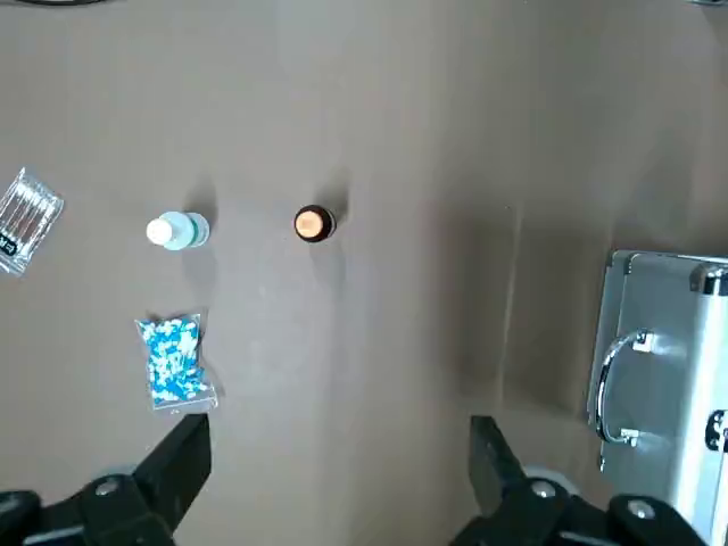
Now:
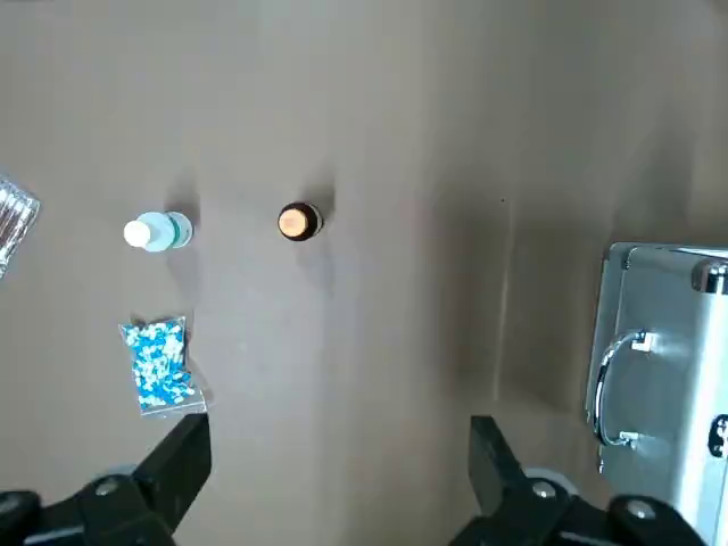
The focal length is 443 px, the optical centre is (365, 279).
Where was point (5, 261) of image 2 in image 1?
[27, 256]
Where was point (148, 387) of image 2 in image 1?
[162, 382]
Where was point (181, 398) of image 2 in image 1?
[193, 394]
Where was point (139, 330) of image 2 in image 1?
[155, 326]
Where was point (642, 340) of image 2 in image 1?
[642, 341]
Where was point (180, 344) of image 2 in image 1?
[194, 340]
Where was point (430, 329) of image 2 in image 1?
[437, 330]
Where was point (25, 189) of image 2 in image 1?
[50, 188]
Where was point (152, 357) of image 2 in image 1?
[167, 353]
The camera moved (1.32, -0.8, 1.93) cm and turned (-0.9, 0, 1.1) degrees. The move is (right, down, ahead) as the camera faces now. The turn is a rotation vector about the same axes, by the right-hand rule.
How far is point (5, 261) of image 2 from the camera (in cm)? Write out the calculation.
In image 1: (27, 256)
Lens distortion: small
Without the rotation = (27, 256) rotated by (0.9, 0, -1.1) degrees = (26, 256)
Disparity in x = 26 - 5 = 21 px
Pixels from centre = 26 - 365 = -339 px
Depth = (focal length · move right - pixels from centre · move ahead) / disparity = (443 · 1.32 - (-339) · 1.93) / 21 = (584.76 - (-654.27)) / 21 = 1239.03 / 21 = 59.0 cm
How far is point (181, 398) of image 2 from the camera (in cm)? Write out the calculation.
In image 1: (193, 394)
Lens distortion: small
Without the rotation = (193, 394) rotated by (0.9, 0, -1.1) degrees = (196, 390)
Disparity in x = 196 - 181 = 15 px
Pixels from centre = 196 - 365 = -169 px
Depth = (focal length · move right - pixels from centre · move ahead) / disparity = (443 · 1.32 - (-169) · 1.93) / 15 = (584.76 - (-326.17)) / 15 = 910.93 / 15 = 60.7 cm
